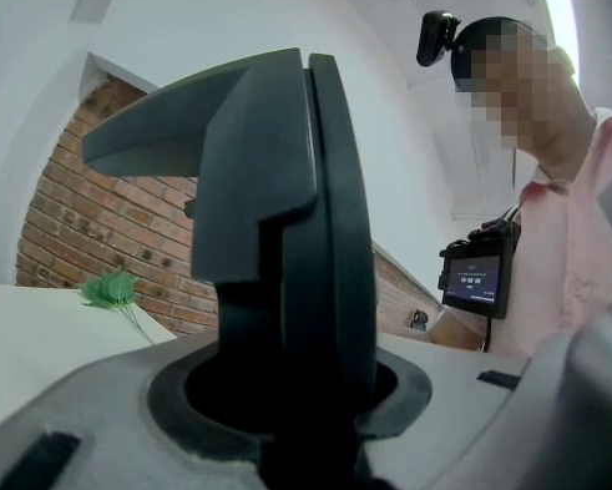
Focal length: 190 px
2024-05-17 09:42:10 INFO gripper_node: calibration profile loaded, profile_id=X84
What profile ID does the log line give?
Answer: The profile ID in the log line is X84.
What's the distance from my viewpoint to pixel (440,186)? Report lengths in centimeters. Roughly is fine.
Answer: 217
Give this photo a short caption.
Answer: Dark gripper close-up beside a white table
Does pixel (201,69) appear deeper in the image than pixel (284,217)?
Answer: Yes
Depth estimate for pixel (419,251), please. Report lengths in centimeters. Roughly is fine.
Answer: 183
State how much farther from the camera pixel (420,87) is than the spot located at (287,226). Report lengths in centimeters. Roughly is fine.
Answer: 132
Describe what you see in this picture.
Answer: A dark gripper fills the middle of the view, with a green leafy sprig on a white surface to the left, a brick wall behind, and a person in a pink shirt with a device on their chest to the right.
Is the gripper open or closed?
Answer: The gripper looks closed.
